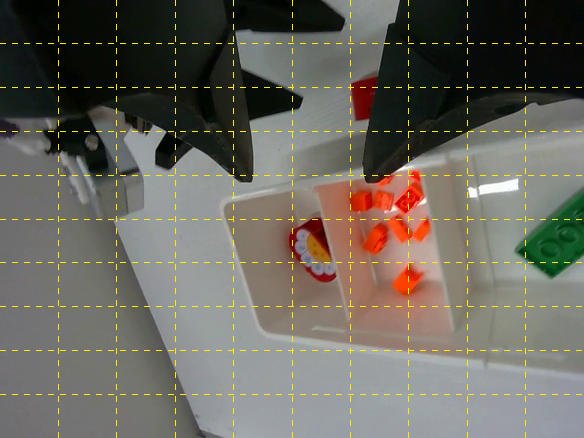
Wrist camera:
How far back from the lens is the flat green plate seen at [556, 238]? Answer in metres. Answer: 0.256 m
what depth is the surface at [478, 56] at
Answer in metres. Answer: 0.057 m
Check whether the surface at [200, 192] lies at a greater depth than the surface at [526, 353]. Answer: yes
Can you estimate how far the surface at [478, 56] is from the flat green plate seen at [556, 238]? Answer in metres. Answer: 0.260 m
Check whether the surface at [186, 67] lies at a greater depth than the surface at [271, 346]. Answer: no
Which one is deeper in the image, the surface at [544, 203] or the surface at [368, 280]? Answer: the surface at [368, 280]
